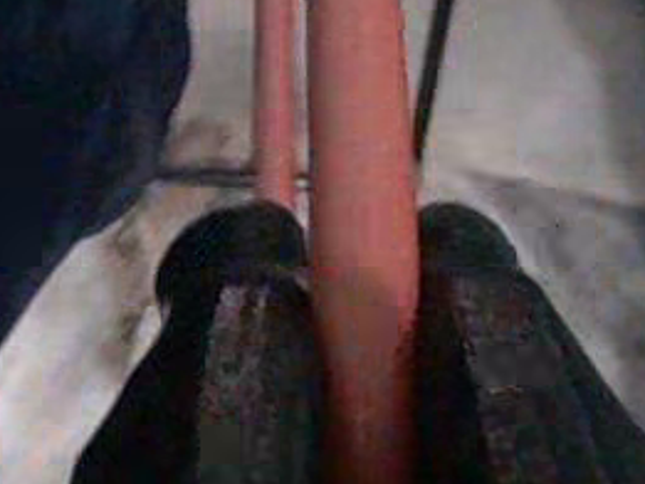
depth of point (413, 406) (inches) = 3
point (451, 243) depth value (inches) = 3
camera depth of point (399, 391) (inches) = 3
point (470, 302) observed depth (inches) = 3
true distance point (451, 243) to point (507, 433) (inches) = 1
real distance point (50, 356) to point (384, 16) (inches) = 30
point (384, 16) distance from viewpoint (inches) = 3
point (50, 356) z distance from camera (inches) = 32
